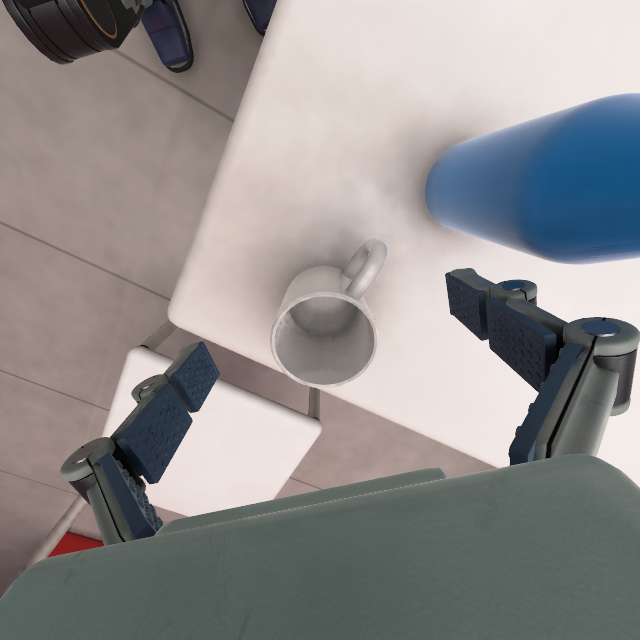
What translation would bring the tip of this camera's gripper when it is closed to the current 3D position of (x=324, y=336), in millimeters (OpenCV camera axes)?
(2, 11, 97)

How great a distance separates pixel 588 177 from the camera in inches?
3.69

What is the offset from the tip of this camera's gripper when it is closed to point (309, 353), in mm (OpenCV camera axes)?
(-11, 22, 67)

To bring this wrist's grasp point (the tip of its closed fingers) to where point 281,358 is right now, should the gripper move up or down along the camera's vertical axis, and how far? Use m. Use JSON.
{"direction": "down", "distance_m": 0.022}

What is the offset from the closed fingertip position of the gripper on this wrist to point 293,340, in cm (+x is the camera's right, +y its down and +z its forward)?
(-2.3, 1.2, 6.7)

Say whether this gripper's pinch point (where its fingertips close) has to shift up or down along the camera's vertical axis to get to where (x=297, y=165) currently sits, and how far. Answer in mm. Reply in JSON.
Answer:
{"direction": "up", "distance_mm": 116}

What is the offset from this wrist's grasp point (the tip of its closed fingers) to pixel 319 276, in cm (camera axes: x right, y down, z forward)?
(-0.3, -3.5, 4.2)

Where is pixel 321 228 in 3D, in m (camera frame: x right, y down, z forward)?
(0.001, -0.072, 0.236)

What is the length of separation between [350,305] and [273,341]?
89mm

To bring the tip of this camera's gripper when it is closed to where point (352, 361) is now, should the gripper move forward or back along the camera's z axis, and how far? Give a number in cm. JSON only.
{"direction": "forward", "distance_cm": 4.7}

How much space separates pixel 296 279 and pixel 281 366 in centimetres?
7.2

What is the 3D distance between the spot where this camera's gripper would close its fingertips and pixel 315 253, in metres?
0.094

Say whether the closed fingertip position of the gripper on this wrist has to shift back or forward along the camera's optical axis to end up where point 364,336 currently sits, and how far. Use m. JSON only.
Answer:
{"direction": "forward", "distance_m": 0.051}

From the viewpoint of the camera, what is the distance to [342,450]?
4.387 ft

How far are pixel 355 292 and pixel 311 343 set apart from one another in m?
0.081

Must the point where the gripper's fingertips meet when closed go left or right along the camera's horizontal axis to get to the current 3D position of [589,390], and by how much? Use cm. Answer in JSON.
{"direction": "right", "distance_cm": 6.6}

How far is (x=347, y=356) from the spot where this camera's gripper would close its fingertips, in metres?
0.064

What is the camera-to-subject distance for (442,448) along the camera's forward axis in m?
1.331

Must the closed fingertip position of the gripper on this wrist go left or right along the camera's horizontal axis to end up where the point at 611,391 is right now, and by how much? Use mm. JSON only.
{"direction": "right", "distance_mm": 71}

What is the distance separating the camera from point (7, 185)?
90.1cm
